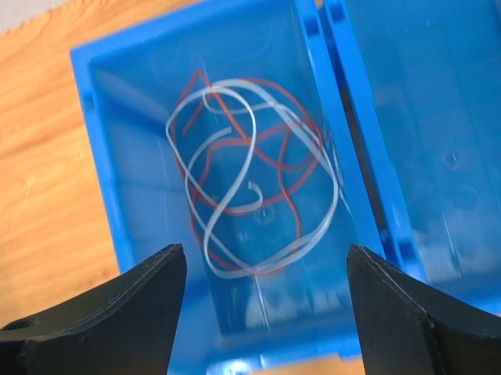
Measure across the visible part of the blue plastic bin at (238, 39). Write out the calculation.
Physical size ≈ 14.8 cm
Edges: (108, 218), (357, 160)
Size in the image = √((357 - 108)² + (218 - 160)²) = 256 px
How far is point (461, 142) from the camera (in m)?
0.297
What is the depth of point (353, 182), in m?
0.203
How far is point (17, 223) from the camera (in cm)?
36.6
